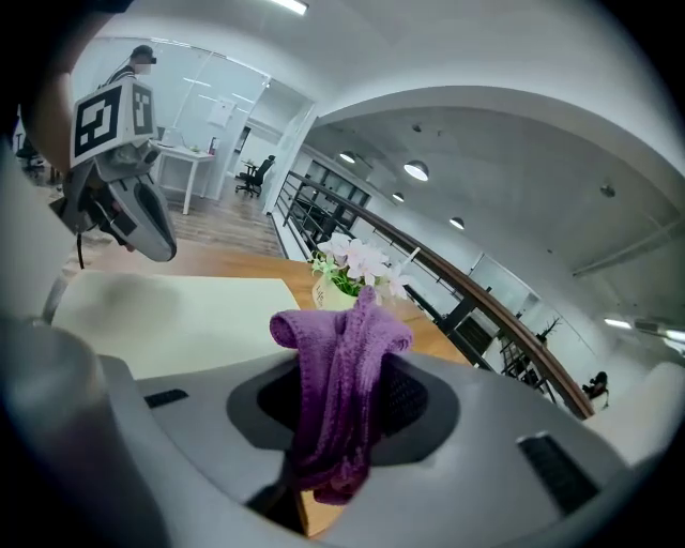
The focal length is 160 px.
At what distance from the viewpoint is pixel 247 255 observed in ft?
1.302

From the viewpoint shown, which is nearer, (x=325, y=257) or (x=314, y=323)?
(x=314, y=323)

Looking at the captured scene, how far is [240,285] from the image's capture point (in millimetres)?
227

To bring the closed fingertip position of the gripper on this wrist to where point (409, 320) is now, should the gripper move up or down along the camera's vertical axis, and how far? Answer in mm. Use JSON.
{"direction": "down", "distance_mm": 137}

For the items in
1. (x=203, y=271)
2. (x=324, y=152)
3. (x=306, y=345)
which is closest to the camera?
(x=306, y=345)

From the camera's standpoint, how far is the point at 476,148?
210.1 centimetres

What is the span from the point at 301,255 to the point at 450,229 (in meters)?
5.040

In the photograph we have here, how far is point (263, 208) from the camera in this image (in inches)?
120.61

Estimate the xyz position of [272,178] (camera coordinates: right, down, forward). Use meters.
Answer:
(-1.583, -1.951, 3.079)

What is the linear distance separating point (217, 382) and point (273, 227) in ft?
9.882

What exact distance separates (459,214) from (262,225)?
5597 millimetres

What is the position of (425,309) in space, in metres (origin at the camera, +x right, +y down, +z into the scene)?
(0.422, 0.222, 0.785)

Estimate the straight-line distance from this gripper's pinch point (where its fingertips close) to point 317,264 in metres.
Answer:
0.217

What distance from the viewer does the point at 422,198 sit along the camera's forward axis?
4.988 meters

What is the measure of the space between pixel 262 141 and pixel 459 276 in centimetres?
552.4

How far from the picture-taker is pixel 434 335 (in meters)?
0.539

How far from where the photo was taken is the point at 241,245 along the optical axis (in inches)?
70.78

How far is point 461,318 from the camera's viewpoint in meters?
0.634

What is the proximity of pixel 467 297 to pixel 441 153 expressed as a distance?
3.993m

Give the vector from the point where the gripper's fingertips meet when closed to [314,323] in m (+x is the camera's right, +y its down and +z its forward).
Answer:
(-0.012, -0.019, -0.011)

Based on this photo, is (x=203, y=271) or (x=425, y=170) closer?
(x=203, y=271)

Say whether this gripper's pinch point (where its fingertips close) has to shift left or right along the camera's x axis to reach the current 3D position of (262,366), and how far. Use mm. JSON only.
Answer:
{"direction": "left", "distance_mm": 35}

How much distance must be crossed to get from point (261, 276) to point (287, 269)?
0.089 metres

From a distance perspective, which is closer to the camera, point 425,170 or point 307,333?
point 307,333

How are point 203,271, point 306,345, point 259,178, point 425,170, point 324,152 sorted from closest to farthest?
point 306,345 < point 203,271 < point 425,170 < point 259,178 < point 324,152

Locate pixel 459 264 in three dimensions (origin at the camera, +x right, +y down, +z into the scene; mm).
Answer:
(3704, -93, 4592)

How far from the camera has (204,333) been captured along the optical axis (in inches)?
5.48
